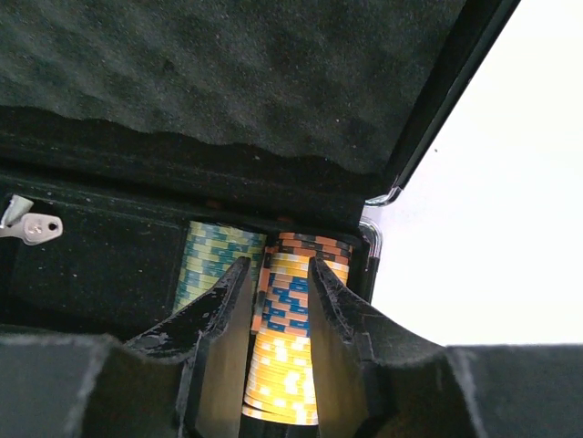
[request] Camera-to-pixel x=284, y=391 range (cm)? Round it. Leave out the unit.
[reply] 18
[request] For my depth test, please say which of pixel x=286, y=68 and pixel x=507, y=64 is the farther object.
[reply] pixel x=507, y=64
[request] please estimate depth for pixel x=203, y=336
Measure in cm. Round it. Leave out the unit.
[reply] 8
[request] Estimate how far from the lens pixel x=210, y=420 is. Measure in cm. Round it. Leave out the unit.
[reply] 6
